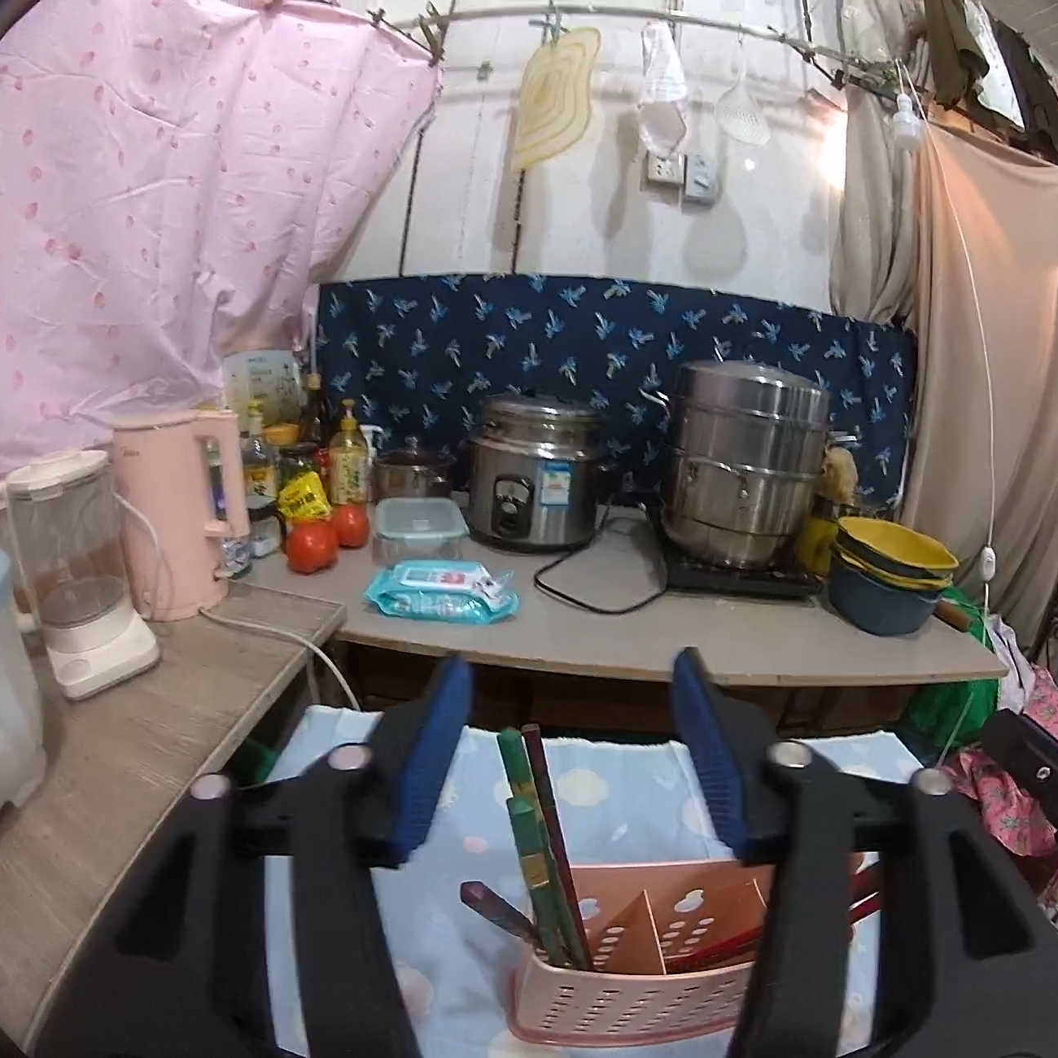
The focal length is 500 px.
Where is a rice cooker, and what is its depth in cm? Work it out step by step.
Location: (535, 497)
Endpoints: (528, 552), (540, 399)
Size in pixels = √((540 − 528)² + (552 − 399)²) = 153 px
Physical size ≈ 26.1 cm
Depth = focal length × physical size ÷ size in pixels = 500 × 26.1 ÷ 153 = 85.3 cm
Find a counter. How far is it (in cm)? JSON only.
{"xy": [731, 644], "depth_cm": 65.7}
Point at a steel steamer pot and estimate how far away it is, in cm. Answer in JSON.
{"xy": [747, 465], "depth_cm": 73.6}
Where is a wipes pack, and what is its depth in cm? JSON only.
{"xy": [442, 591], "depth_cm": 63.8}
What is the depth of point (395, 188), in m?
1.008
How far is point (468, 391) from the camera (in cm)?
109.1
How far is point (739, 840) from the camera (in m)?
0.062
